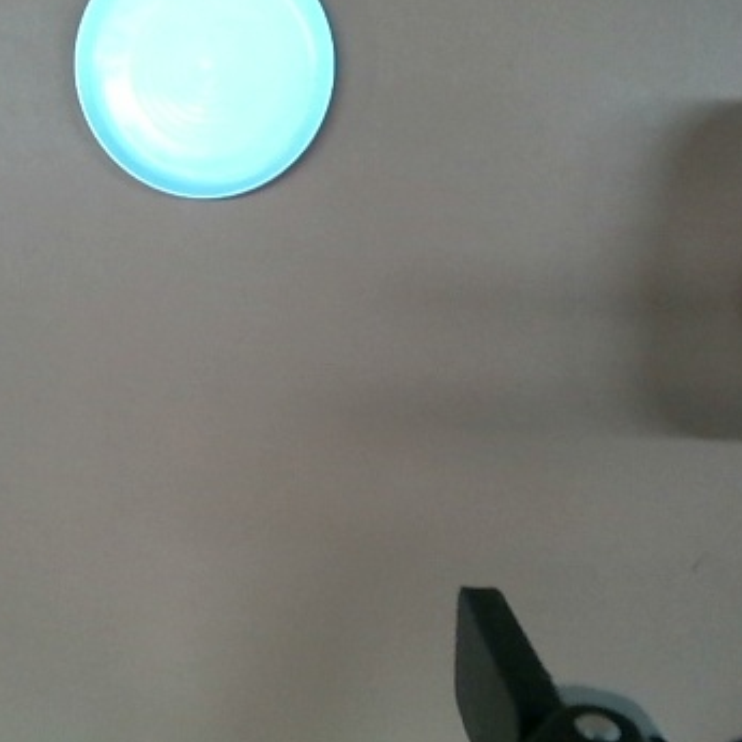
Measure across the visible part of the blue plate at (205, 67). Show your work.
Physical size ≈ 18.5 cm
Edges: (76, 64), (334, 64)
Apparent size = 334 − 76 = 258 px
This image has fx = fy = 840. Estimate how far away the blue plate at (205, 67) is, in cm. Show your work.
Depth = focal length × physical size / apparent size = 840 × 18.5 / 258 = 60.2 cm
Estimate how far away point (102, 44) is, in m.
0.597
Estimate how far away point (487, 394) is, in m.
0.647
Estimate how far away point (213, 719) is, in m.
0.700
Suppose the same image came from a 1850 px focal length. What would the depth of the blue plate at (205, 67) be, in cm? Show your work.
Depth = focal length × physical size / apparent size = 1850 × 18.5 / 258 = 132.7 cm
